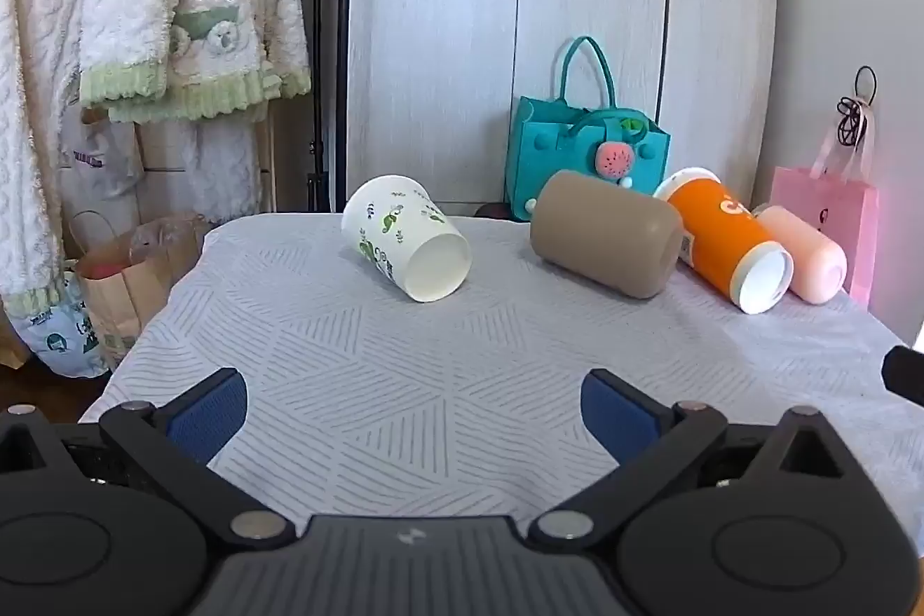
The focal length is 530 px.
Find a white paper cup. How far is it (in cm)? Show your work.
Position in the image: (392, 221)
Edges: (357, 190), (462, 282)
Apparent span = sqrt((462 - 357)^2 + (282 - 190)^2) = 140 px
True span ≈ 9.8 cm
Distance from the camera = focal length * true span / apparent span = 530 * 9.8 / 140 = 37.1 cm
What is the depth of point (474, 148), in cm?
105.5
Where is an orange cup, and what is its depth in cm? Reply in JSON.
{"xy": [726, 244], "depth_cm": 35.2}
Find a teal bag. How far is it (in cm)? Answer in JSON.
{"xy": [613, 142], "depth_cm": 84.4}
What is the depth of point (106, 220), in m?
1.21
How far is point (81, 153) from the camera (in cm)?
104.9
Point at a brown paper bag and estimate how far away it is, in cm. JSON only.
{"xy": [6, 348], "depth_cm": 98.7}
